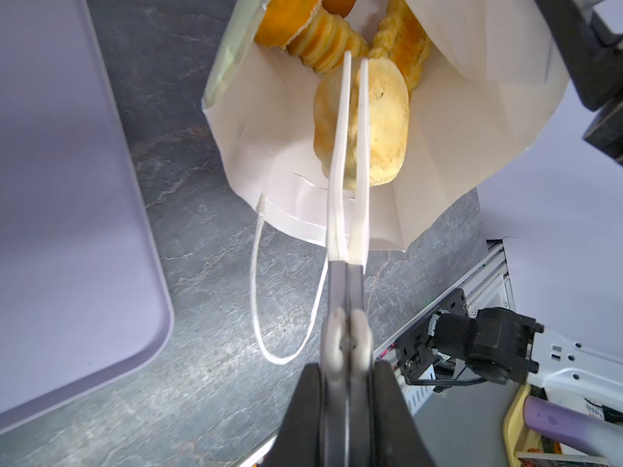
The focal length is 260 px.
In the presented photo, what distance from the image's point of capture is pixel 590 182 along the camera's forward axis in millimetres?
423

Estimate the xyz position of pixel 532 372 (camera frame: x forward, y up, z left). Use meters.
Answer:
(0.282, -0.152, -0.259)

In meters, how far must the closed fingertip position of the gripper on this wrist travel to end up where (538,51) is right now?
0.187

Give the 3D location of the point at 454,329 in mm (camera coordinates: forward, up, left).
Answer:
(380, -136, -220)

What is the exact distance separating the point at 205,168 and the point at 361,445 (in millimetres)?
256

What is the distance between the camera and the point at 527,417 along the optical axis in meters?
0.572

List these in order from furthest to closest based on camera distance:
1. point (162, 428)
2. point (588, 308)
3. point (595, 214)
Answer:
1. point (588, 308)
2. point (595, 214)
3. point (162, 428)

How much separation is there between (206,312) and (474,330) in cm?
34.9

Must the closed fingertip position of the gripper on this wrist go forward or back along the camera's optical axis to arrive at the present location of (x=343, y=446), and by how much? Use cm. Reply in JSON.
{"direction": "back", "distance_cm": 3.4}

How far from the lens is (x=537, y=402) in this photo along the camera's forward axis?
0.572m

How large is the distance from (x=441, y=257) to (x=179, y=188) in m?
0.419

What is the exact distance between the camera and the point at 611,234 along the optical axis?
42.7 cm

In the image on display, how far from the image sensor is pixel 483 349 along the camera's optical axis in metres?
0.317

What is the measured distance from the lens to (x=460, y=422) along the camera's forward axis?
0.459 m

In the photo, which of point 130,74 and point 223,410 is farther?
point 223,410

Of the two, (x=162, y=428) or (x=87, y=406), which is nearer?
(x=87, y=406)

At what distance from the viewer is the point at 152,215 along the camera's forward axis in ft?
0.798

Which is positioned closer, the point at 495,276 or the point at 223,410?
the point at 223,410

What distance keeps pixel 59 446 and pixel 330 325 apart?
9.98 inches

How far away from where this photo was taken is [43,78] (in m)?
0.212

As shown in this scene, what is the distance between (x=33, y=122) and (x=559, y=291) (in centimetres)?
83.8

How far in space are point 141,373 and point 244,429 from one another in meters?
0.111

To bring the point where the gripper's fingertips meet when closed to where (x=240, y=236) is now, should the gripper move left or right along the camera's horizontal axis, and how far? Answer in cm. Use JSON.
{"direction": "left", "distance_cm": 8.1}

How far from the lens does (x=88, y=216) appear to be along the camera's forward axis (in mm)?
221

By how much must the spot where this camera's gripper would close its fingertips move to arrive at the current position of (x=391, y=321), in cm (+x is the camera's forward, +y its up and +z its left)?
(28.9, -7.3, -11.0)

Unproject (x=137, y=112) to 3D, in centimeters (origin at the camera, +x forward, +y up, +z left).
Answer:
(24.1, 9.6, 14.6)

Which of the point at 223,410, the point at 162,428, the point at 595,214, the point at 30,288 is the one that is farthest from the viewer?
the point at 595,214
